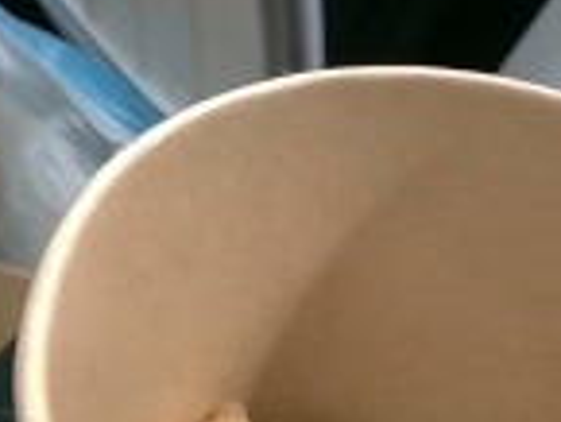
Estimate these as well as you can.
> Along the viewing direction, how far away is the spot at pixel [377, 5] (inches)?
59.6
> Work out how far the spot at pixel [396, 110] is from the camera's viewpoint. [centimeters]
10.2
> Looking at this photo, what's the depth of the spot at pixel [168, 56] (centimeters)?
27.4
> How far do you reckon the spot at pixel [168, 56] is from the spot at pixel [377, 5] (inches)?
51.0
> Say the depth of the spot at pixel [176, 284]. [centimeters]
9.6
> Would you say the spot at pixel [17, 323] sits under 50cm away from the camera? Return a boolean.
True
